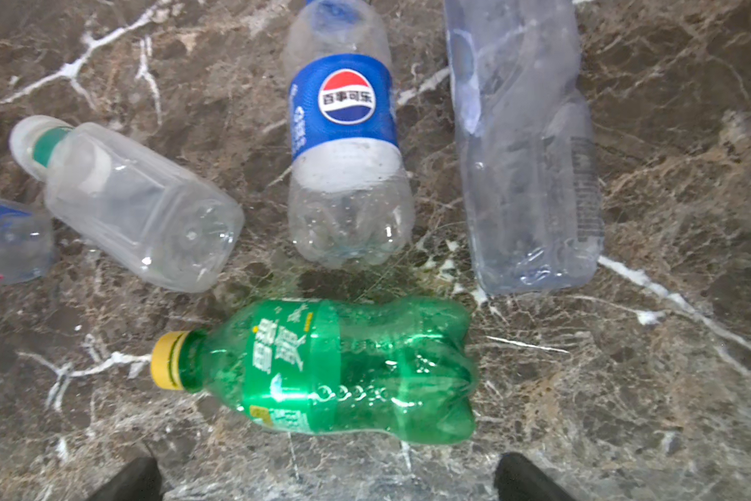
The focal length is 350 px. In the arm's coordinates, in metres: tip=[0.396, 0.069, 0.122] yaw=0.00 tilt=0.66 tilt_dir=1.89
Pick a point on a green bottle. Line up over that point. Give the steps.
Green bottle: pixel (343, 371)
Where the gripper would land: (354, 422)
Offset right in the image ≈ -0.004 m
Offset up in the image ≈ 0.021 m
Image right, in the arm's axes = (cos(yaw), sin(yaw)) = (cos(0.00), sin(0.00)) = (1.000, 0.000)
Image up, in the arm's axes = (-sin(yaw), cos(yaw)) = (0.000, 1.000)
Move = offset right · image right + offset up · image up = -0.004 · (1.000, 0.000) + 0.021 · (0.000, 1.000) = (-0.004, 0.021) m
Goal = tip + move = (0.396, 0.069) + (-0.004, 0.021) = (0.392, 0.090) m
Distance to move = √((-0.004)² + 0.021²) = 0.021 m
Already lined up (within 0.02 m)? 0.021 ≥ 0.02, so no
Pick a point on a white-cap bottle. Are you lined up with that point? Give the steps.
White-cap bottle: pixel (138, 205)
Where the gripper would land: (354, 422)
Offset right in the image ≈ -0.103 m
Offset up in the image ≈ 0.093 m
Image right, in the arm's axes = (cos(yaw), sin(yaw)) = (cos(0.00), sin(0.00)) = (1.000, 0.000)
Image up, in the arm's axes = (-sin(yaw), cos(yaw)) = (0.000, 1.000)
Move = offset right · image right + offset up · image up = -0.103 · (1.000, 0.000) + 0.093 · (0.000, 1.000) = (-0.103, 0.093) m
Goal = tip + move = (0.396, 0.069) + (-0.103, 0.093) = (0.293, 0.162) m
Distance to move = √((-0.103)² + 0.093²) = 0.139 m
Lined up (within 0.02 m)? 0.139 ≥ 0.02, so no
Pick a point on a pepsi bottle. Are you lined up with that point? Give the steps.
Pepsi bottle: pixel (343, 128)
Where the gripper would land: (354, 422)
Offset right in the image ≈ -0.003 m
Offset up in the image ≈ 0.122 m
Image right, in the arm's axes = (cos(yaw), sin(yaw)) = (cos(0.00), sin(0.00)) = (1.000, 0.000)
Image up, in the arm's axes = (-sin(yaw), cos(yaw)) = (0.000, 1.000)
Move = offset right · image right + offset up · image up = -0.003 · (1.000, 0.000) + 0.122 · (0.000, 1.000) = (-0.003, 0.122) m
Goal = tip + move = (0.396, 0.069) + (-0.003, 0.122) = (0.393, 0.191) m
Distance to move = √((-0.003)² + 0.122²) = 0.122 m
Lined up (within 0.02 m)? 0.122 ≥ 0.02, so no
